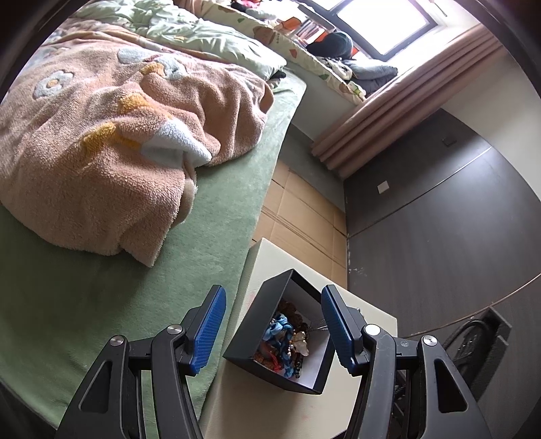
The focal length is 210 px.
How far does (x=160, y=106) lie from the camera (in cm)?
18.7

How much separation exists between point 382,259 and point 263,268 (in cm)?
96.1

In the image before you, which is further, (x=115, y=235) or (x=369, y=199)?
(x=369, y=199)

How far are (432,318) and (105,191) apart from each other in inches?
39.18

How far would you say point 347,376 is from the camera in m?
0.282

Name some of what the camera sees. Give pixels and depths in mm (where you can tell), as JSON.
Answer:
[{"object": "green sheet", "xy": [101, 287], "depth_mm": 149}, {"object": "pink fleece blanket", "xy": [101, 145]}, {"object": "black jewelry box", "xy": [260, 324], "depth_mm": 191}, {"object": "dark wall", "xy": [439, 236], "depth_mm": 761}, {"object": "cream table", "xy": [236, 398], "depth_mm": 176}]

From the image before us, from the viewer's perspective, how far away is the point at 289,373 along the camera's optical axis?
0.197 meters

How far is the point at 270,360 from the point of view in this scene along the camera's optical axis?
7.84 inches

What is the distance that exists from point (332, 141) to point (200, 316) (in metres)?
1.629

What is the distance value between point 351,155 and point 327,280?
1.485 meters

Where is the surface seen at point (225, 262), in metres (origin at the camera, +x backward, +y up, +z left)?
(-0.255, -0.035, 0.059)

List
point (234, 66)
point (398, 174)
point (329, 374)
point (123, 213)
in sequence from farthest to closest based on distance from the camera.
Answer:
point (398, 174) → point (234, 66) → point (329, 374) → point (123, 213)

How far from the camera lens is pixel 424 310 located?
662 millimetres

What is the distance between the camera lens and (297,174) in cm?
136.3

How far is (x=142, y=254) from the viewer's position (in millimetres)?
168

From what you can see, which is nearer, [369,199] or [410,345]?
[410,345]

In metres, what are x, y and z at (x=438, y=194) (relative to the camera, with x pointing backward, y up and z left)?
(-0.856, 0.225, -0.910)

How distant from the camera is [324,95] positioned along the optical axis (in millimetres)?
1282
